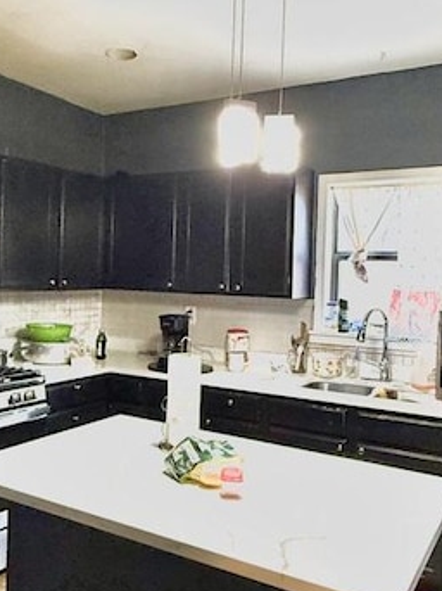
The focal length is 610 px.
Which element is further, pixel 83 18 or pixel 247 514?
pixel 83 18

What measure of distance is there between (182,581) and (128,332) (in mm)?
3286

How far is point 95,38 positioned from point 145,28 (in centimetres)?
31

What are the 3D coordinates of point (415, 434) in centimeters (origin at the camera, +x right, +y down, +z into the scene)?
(93, 67, 299)

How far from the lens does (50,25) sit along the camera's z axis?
297cm

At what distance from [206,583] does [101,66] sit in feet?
9.96

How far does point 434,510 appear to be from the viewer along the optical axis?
1.55 m

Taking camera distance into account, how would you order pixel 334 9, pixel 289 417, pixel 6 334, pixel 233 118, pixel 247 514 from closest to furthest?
pixel 247 514 < pixel 233 118 < pixel 334 9 < pixel 289 417 < pixel 6 334

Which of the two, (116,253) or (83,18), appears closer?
(83,18)

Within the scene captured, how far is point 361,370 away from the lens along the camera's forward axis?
3.67 meters

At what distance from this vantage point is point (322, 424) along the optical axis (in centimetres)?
323

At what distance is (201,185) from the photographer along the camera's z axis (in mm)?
3926

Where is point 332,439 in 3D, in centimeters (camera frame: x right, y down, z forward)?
(57, 74, 320)

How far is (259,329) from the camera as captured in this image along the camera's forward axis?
406 cm

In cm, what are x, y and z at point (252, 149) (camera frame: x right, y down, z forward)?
(9, -43, 180)

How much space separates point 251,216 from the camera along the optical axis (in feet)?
12.4

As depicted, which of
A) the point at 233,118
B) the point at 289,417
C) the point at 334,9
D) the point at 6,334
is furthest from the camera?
the point at 6,334

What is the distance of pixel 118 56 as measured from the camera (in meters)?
3.39

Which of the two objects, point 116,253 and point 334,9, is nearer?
point 334,9

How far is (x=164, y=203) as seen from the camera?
407 centimetres

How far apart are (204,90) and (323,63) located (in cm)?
88

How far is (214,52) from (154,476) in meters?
2.44

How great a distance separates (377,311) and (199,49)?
1.81 meters
